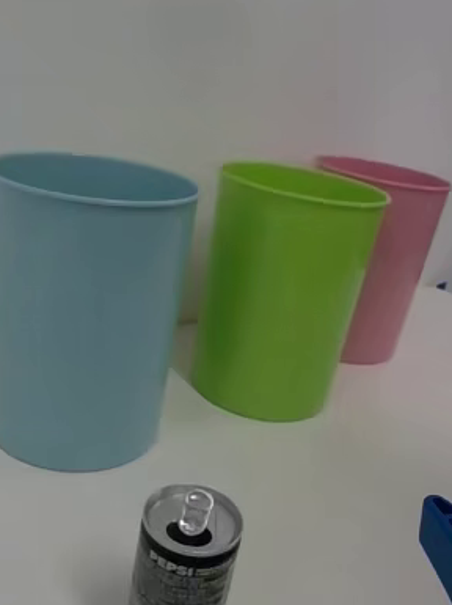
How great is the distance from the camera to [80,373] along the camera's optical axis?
44.5 centimetres

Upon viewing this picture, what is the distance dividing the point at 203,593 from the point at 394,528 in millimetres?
230

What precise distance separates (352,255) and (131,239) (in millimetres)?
225

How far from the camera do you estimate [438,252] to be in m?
1.061

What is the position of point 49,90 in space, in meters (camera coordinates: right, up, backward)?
(-0.161, 0.193, -0.568)

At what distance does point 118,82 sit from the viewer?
60.6 centimetres

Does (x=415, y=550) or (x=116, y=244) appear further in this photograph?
(x=415, y=550)

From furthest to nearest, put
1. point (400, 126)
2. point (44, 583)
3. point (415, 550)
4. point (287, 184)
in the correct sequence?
point (400, 126) → point (287, 184) → point (415, 550) → point (44, 583)

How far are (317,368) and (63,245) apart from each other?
11.42 inches

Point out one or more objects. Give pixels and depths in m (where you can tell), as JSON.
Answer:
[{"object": "light blue bin", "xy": [85, 305], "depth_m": 0.423}, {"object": "pink bin", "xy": [379, 255]}, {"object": "lime green bin", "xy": [283, 285], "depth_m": 0.550}]

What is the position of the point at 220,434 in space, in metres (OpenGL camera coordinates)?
(-0.005, -0.123, -0.566)

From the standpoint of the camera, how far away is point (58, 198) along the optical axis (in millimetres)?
390

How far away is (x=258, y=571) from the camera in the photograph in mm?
413

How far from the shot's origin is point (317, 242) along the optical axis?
1.755ft

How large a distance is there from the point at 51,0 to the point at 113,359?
1.063 ft

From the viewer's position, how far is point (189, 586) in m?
0.294

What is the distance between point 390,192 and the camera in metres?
0.674

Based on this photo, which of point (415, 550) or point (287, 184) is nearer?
point (415, 550)
